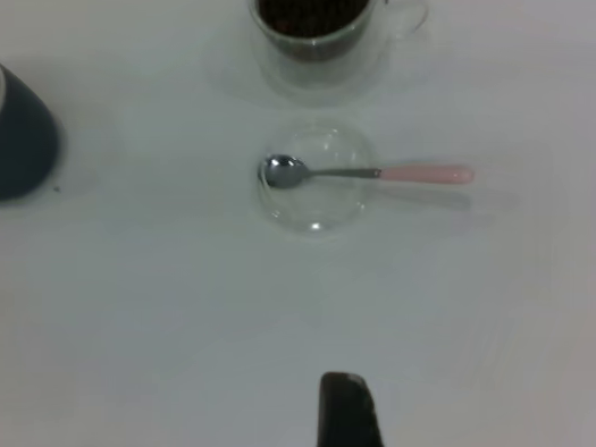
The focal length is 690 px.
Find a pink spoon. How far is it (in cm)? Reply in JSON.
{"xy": [284, 170], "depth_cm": 49.6}
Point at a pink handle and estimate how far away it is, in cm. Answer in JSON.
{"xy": [453, 175], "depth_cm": 42.6}
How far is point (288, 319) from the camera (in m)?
0.462
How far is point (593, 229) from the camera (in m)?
0.446
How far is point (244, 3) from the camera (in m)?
0.563
